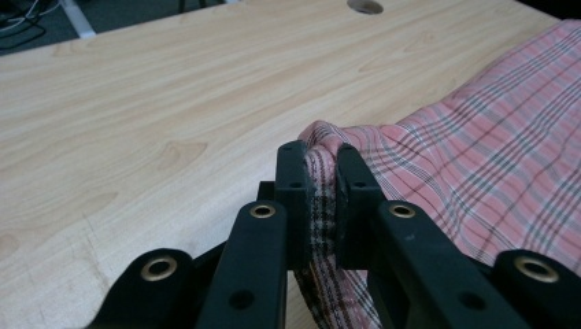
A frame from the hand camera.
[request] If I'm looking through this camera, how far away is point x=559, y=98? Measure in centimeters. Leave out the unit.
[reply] 29.2
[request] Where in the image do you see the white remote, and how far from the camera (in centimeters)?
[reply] not in this picture
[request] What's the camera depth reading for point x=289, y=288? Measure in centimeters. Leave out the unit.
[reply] 16.2
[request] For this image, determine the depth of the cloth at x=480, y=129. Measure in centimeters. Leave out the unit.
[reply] 24.5
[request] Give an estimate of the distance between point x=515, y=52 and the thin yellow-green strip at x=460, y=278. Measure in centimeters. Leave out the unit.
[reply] no thin yellow-green strip in view
